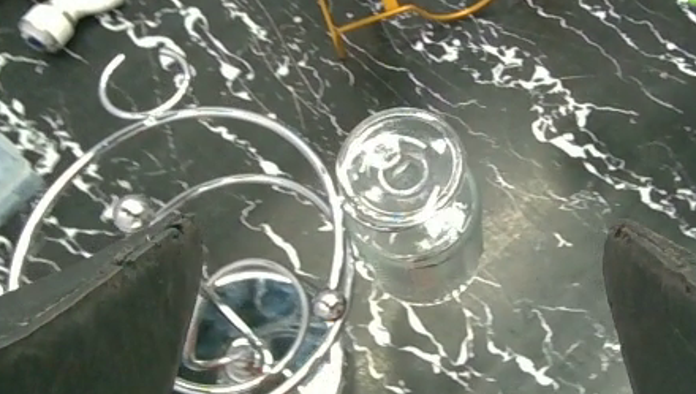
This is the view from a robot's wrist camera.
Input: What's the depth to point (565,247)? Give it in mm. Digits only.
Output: 532
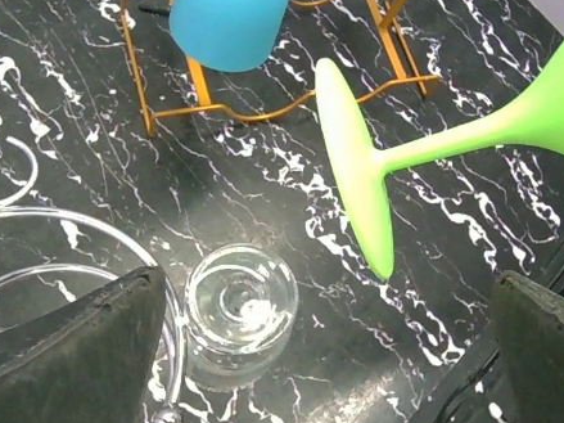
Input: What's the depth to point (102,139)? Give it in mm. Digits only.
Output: 564
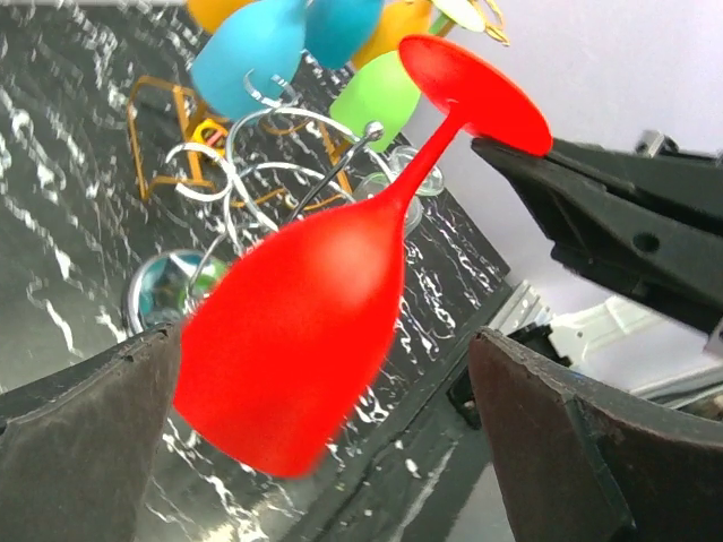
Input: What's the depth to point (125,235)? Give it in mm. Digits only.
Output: 519
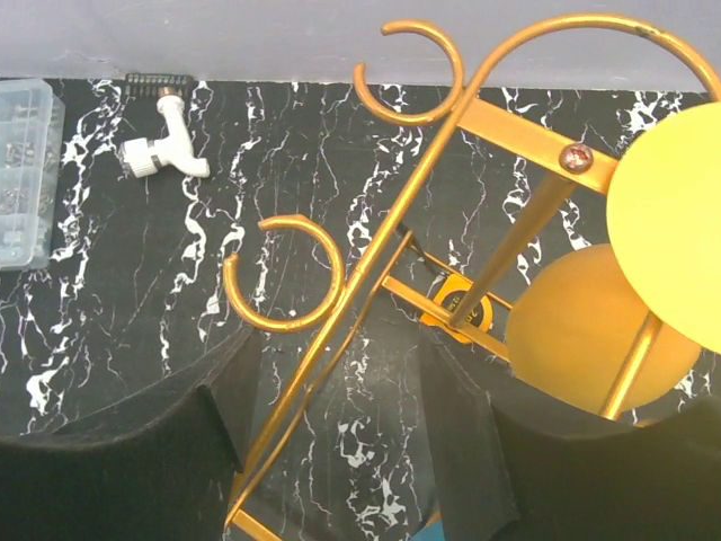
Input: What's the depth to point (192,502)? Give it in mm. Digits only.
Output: 84
